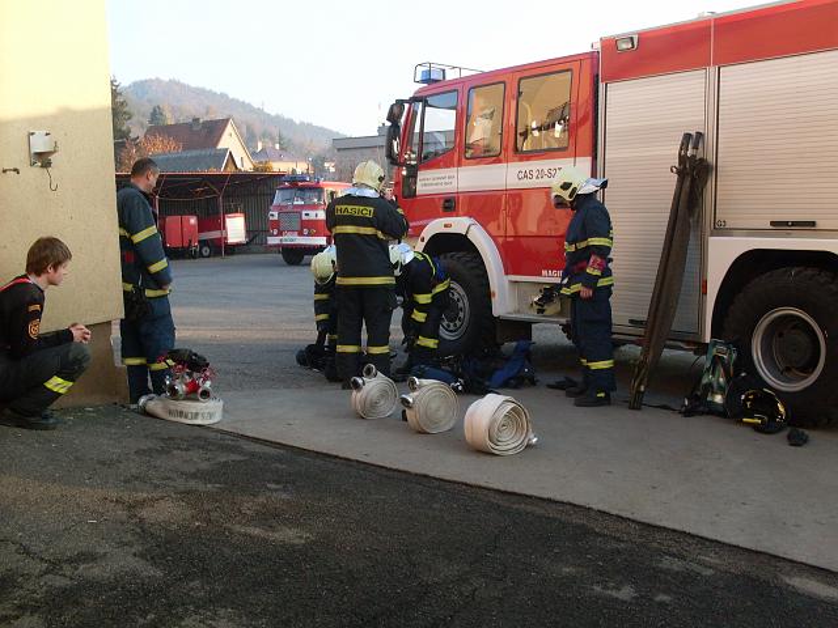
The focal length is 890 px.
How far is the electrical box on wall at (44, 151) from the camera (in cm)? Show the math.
Edges: (43, 130), (43, 168)
Physical span ≈ 24.8 cm
Span in pixels = 168 - 130 = 38 px
Depth = focal length · physical span / span in pixels = 890 · 24.8 / 38 = 580.8 cm
